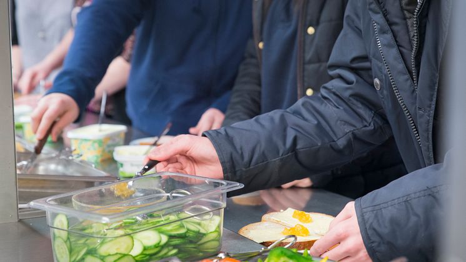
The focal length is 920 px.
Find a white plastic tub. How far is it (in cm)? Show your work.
Location: (97, 141)
Opposite edges: (71, 145), (123, 136)
Apparent size = sqrt((123 - 71)**2 + (145 - 136)**2) = 53 px
Real size ~ 12.0 cm
Distance from the camera = focal length * real size / apparent size = 920 * 12.0 / 53 = 208.3 cm
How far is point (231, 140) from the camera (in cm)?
158.6
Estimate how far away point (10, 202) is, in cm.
155.9
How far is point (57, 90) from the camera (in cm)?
207.1
